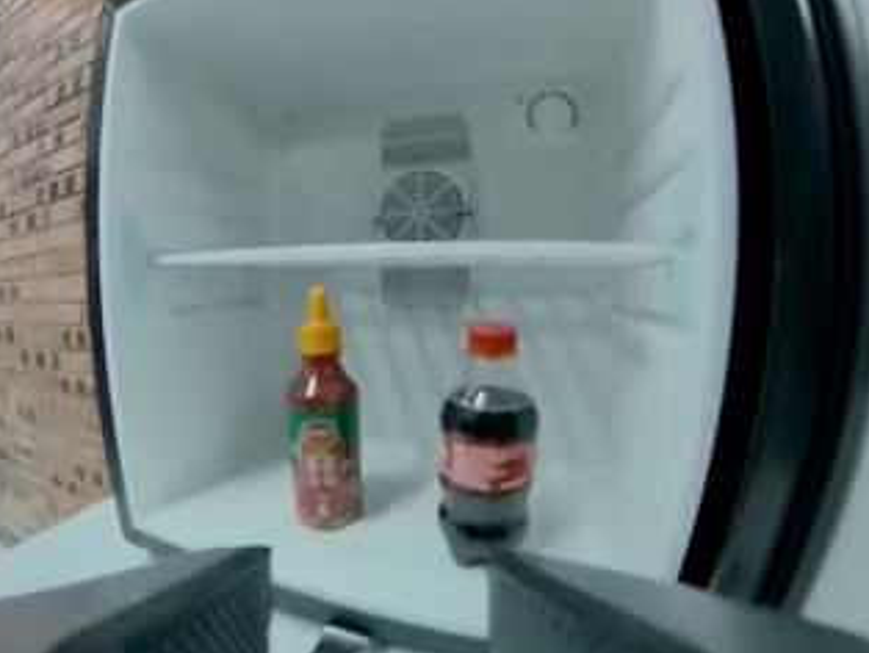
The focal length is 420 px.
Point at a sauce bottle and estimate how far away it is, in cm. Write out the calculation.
Pixel: (322, 410)
Edges: (319, 288), (327, 529)
Span in the image = sqrt((327 - 319)^2 + (529 - 288)^2) = 241 px
Actual span ≈ 17.8 cm
Distance from the camera = focal length * actual span / span in the image = 420 * 17.8 / 241 = 31.0 cm
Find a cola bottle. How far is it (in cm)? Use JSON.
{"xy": [491, 446], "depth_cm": 22.5}
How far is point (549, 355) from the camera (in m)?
0.368
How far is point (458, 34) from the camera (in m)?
0.281
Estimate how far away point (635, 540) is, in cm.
21.1
